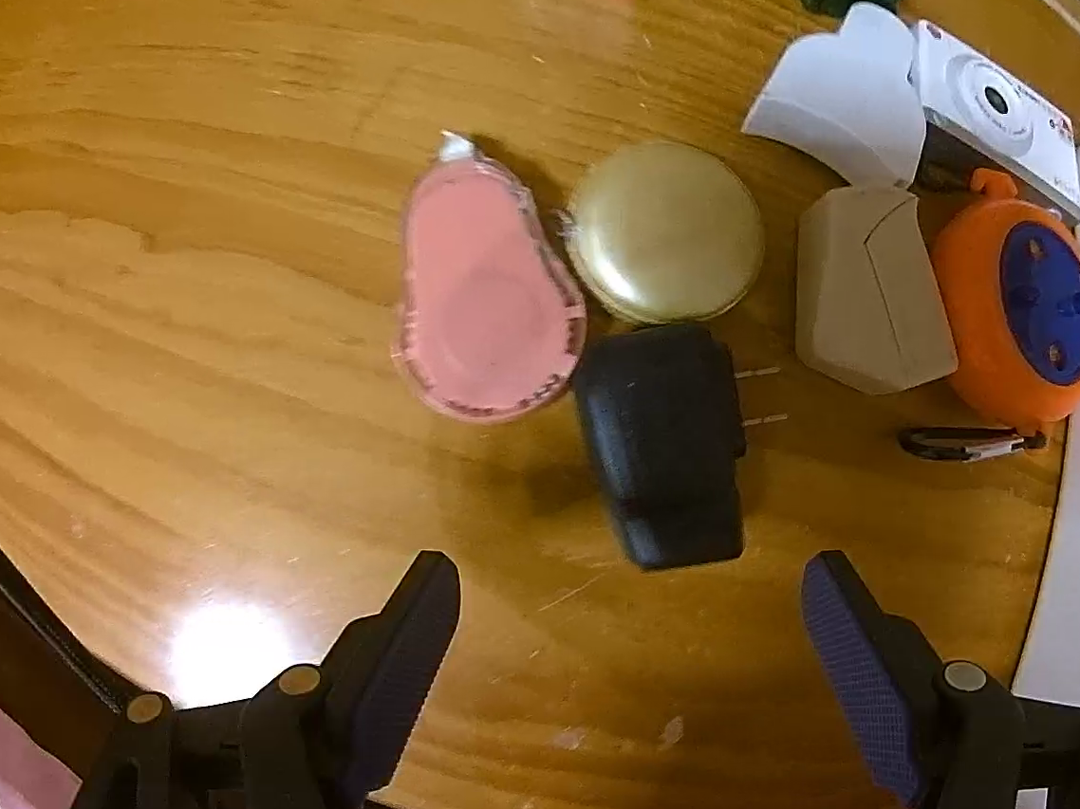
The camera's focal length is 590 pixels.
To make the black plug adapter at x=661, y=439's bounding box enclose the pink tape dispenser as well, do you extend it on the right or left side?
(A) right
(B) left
B
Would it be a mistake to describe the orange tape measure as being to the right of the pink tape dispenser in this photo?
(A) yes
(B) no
B
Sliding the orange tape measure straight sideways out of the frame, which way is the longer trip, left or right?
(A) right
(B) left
B
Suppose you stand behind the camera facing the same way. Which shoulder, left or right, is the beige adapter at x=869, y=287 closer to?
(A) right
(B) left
A
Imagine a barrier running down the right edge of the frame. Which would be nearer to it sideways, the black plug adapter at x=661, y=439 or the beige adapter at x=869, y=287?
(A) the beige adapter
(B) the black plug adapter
A
